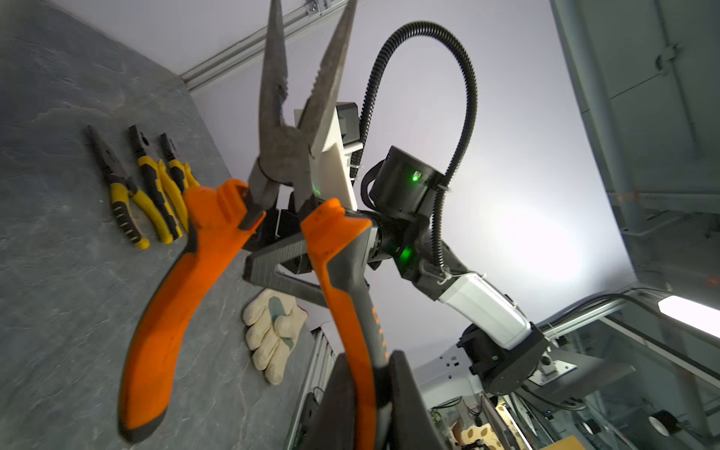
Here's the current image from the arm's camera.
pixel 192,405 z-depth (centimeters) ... 30.3
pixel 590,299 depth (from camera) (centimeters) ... 72.6
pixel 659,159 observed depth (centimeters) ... 184.6
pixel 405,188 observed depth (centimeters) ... 23.9
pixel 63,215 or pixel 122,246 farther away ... pixel 122,246
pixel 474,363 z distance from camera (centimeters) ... 39.7
